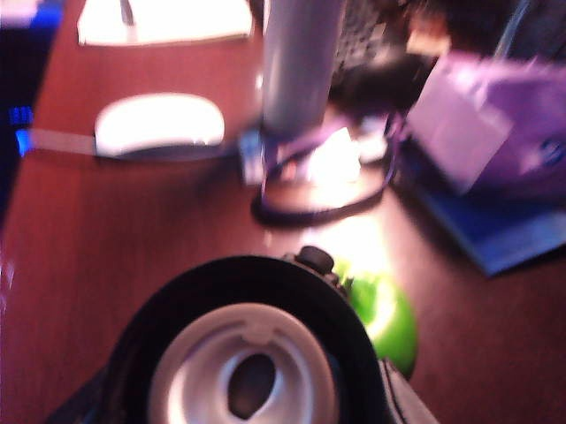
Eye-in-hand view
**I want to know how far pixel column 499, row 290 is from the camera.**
Along the camera's viewing axis, pixel column 499, row 290 is 0.290 m out.

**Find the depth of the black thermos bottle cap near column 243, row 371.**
Seen from the camera, the black thermos bottle cap near column 243, row 371 lies at a depth of 0.093 m.

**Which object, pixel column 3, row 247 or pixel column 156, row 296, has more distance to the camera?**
Between pixel column 3, row 247 and pixel column 156, row 296, the one lying at greater depth is pixel column 3, row 247.

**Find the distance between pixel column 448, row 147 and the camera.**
Relative to the camera, pixel column 448, row 147 sits at a depth of 0.330 m.

